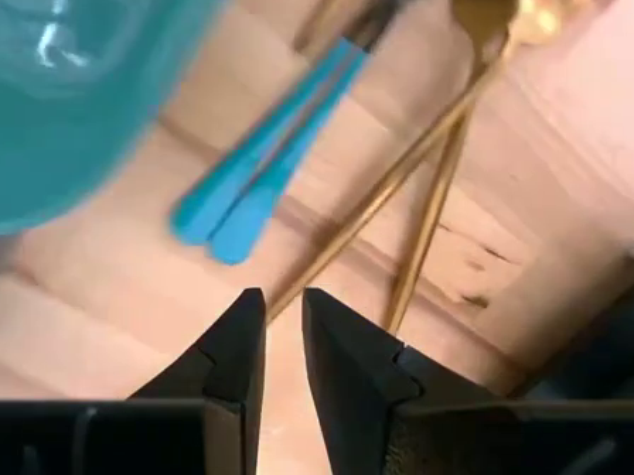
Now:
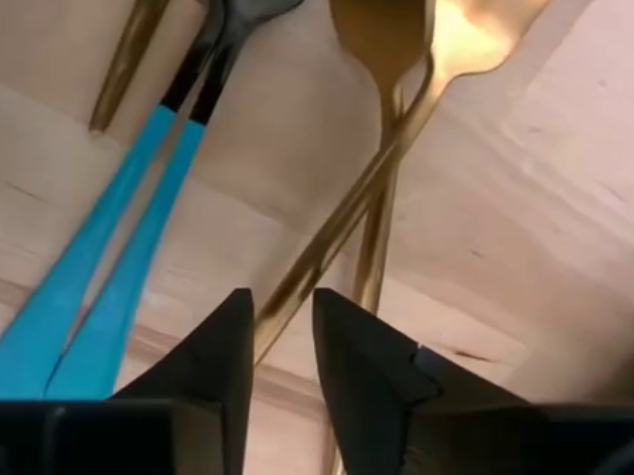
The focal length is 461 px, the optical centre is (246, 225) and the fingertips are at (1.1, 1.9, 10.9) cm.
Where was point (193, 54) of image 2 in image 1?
[368, 6]
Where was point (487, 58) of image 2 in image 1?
[540, 36]
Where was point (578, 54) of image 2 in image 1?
[593, 46]
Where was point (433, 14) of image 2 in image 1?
[514, 2]
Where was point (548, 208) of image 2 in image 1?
[562, 151]
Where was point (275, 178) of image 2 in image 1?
[396, 100]
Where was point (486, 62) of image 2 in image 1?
[538, 39]
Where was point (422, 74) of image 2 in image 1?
[500, 40]
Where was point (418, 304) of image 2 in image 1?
[469, 208]
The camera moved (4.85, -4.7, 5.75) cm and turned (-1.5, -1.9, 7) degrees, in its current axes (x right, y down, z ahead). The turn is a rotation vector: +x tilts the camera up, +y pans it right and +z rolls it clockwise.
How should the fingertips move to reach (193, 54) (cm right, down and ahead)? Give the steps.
Same point in image 1: (368, 6)
Lens distortion: small
Corrected for the turn = (368, 6) rotated by (1.5, 1.9, -7) degrees = (357, -25)
Parallax in x = 357 - 193 = 164 px
Pixels from centre = 357 - 246 = 111 px
Depth = (focal length * move right - pixels from centre * move ahead) / parallax = (461 * 4.85 - 111 * 5.75) / 164 = (2235.85 - 638.25) / 164 = 1597.6 / 164 = 9.7 cm
Right of the camera = (x - centre x) * depth / focal length = (193 - 246) * 9.7 / 461 = -1.1 cm
Down from the camera = (y - centre y) * depth / focal length = (54 - 225) * 9.7 / 461 = -3.6 cm
From the fingertips = (right, down, depth) - fingertips = (-1.1, -3.6, 9.7) - (1.1, 1.9, 10.9) = (-2.2, -5.5, -1.2) cm
Between the fingers? no
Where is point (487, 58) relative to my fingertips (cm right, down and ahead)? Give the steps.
Same point in image 1: (540, 36)
Lens distortion: small
Corrected for the turn = (540, 36) rotated by (1.5, 1.9, -7) degrees = (539, -19)
Parallax in y = -19 - 58 = -77 px
Pixels from centre = -19 - 225 = -244 px
Depth = (focal length * move down - pixels from centre * move ahead) / parallax = (461 * (-4.7) - (-244) * 5.75) / (-77) = (-2166.7 - (-1403)) / (-77) = -763.7 / (-77) = 9.9 cm
Right of the camera = (x - centre x) * depth / focal length = (487 - 246) * 9.9 / 461 = 5.2 cm
Down from the camera = (y - centre y) * depth / focal length = (58 - 225) * 9.9 / 461 = -3.6 cm
From the fingertips = (right, down, depth) - fingertips = (5.2, -3.6, 9.9) - (1.1, 1.9, 10.9) = (4.1, -5.5, -1.0) cm
Between the fingers? no
